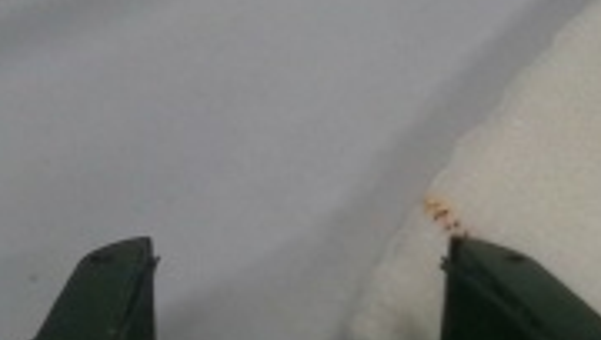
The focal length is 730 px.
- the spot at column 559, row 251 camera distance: 0.12 meters
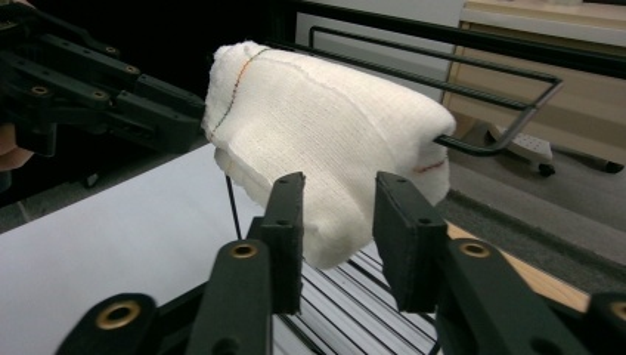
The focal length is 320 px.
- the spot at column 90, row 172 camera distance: 1.47 meters
